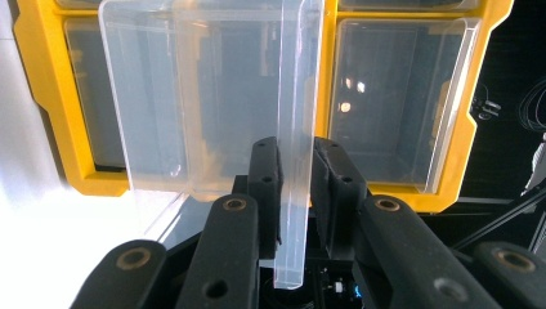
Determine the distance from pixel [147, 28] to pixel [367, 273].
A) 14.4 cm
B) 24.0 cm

A

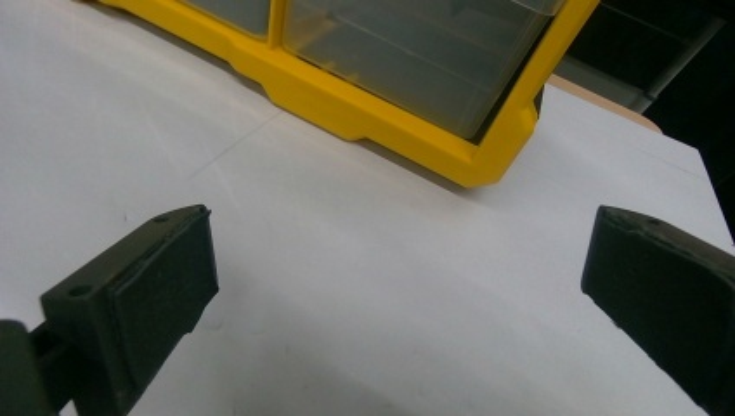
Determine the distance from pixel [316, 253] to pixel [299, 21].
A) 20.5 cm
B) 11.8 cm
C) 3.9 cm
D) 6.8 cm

B

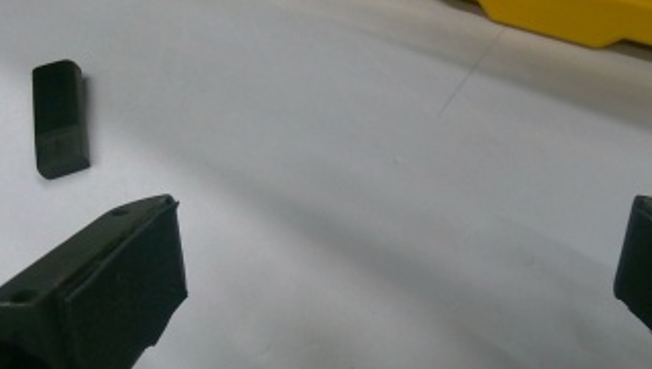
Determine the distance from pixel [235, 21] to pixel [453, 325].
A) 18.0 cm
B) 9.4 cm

A

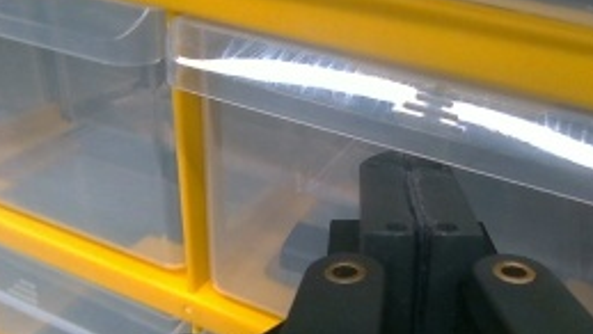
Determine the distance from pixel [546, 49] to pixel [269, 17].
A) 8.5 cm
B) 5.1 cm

B

